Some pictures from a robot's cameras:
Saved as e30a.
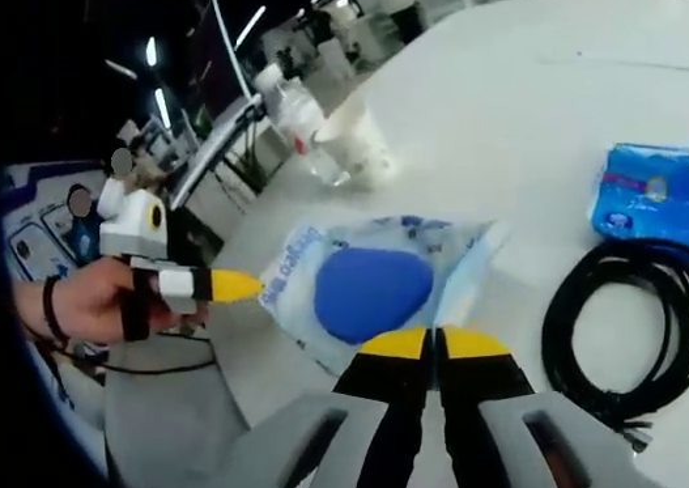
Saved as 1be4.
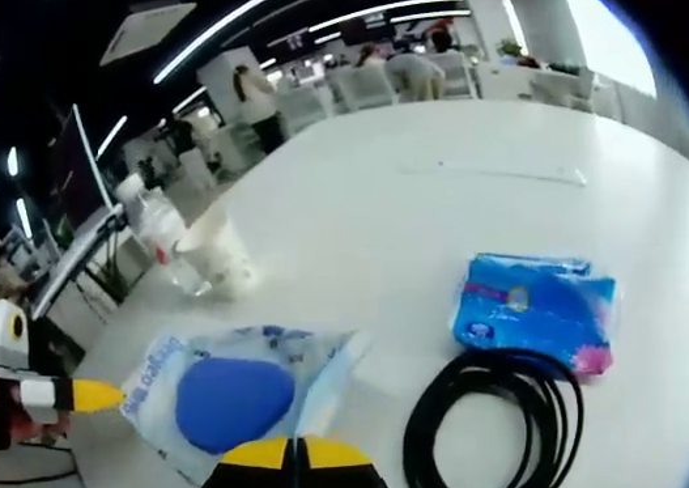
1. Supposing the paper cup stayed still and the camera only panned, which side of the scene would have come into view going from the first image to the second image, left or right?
right
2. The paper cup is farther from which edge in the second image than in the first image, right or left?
right
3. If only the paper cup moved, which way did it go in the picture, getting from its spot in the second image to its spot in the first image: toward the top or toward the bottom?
toward the top
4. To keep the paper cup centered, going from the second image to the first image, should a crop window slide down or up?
up
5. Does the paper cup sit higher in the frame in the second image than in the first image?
no
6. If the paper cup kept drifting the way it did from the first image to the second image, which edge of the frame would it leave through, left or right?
left
